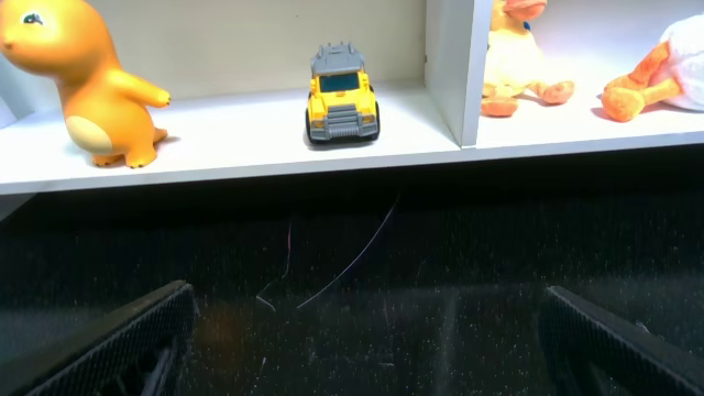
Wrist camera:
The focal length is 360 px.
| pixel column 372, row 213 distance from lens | 390 mm |
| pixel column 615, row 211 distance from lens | 358 mm |
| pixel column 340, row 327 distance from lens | 271 mm |
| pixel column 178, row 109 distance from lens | 438 mm |
